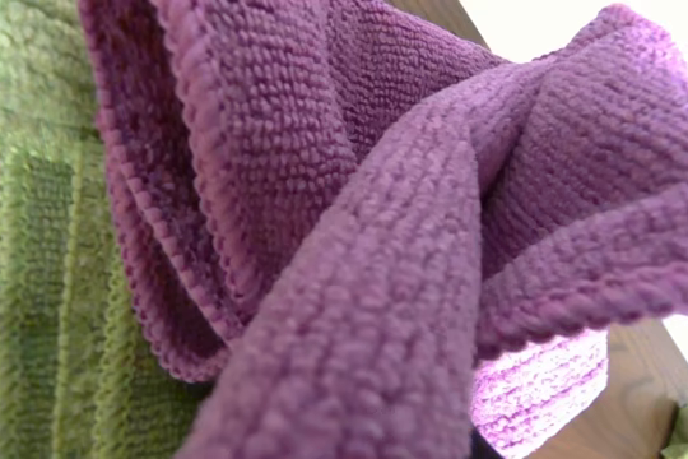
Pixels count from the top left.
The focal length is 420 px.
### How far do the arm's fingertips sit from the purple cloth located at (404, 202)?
5.0 centimetres

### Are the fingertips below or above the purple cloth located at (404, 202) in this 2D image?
below

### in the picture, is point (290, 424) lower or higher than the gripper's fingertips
lower

